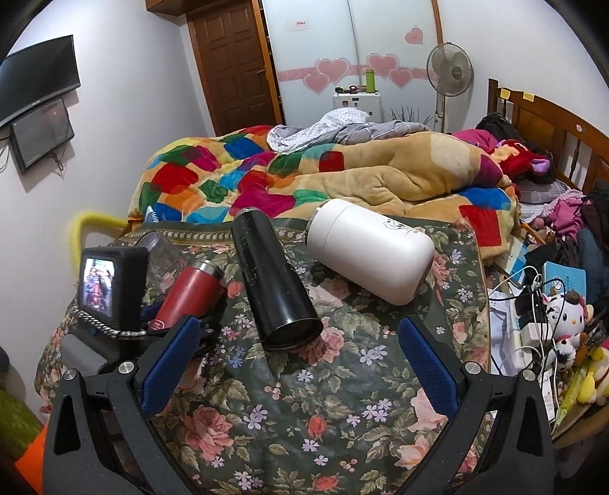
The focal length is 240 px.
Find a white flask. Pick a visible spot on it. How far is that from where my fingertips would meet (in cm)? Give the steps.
Where the fingertips would meet: at (299, 316), depth ~ 12.9 cm
White flask: at (373, 249), depth ~ 21.4 cm
Ahead = object depth - fingertip depth = 21.4 - 12.9 = 8.5 cm
Right of the fingertips ~ 7.1 cm
Down from the fingertips ~ -3.8 cm
Distance = sqrt(ahead**2 + right**2 + down**2) = sqrt(8.5**2 + 7.1**2 + (-3.8)**2) = 11.7 cm
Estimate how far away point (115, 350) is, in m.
0.117
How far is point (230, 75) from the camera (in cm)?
194.6
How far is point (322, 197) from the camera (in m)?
0.581
